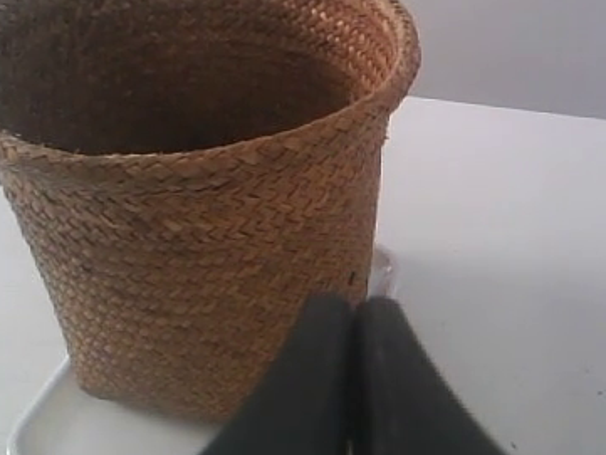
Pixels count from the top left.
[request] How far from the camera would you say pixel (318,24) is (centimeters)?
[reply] I'd estimate 55.9 centimeters.
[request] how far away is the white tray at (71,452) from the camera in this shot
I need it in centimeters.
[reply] Close to 53.8 centimeters.
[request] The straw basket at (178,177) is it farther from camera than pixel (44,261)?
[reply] No.
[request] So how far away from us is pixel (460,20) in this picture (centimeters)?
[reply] Around 113.6 centimeters.
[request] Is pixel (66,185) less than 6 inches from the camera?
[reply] No.
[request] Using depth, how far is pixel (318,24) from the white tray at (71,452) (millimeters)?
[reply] Close to 315 millimeters.
